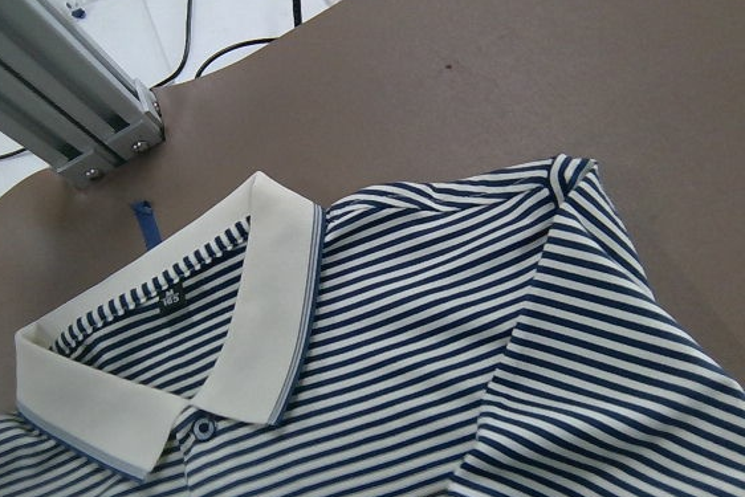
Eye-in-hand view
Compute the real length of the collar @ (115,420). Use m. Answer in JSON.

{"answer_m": 0.160}

